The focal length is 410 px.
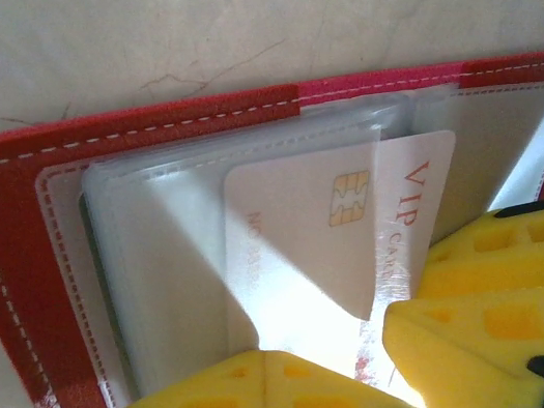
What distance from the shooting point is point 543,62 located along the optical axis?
10.3cm

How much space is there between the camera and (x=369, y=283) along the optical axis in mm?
98

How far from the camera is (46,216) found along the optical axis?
2.49 inches

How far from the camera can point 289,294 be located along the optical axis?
0.288ft

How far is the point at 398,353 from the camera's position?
96mm

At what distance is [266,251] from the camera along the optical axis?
0.080m

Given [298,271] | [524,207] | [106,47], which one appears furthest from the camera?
[524,207]

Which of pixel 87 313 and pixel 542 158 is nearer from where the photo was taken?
pixel 87 313

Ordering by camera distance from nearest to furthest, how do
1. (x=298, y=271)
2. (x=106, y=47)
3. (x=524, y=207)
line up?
(x=106, y=47) → (x=298, y=271) → (x=524, y=207)

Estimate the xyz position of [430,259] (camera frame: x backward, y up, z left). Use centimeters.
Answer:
(-10.9, -1.5, -4.2)

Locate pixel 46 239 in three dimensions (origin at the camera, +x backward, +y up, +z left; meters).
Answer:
(-0.065, -0.006, 0.037)

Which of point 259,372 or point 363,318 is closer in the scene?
point 259,372

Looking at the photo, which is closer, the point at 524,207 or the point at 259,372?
the point at 259,372

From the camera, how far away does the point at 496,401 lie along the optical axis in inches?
2.85

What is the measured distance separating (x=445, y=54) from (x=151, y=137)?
2.70 inches

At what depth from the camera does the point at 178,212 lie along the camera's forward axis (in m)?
0.068

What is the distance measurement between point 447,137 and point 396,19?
0.027m

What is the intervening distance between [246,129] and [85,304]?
0.043 meters

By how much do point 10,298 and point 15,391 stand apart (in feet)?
0.089

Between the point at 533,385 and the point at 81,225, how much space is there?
0.080 metres

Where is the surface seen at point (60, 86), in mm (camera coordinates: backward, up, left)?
(-62, 18, 32)

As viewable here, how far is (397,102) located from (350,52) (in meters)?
0.014

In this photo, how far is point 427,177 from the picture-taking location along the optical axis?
92 millimetres
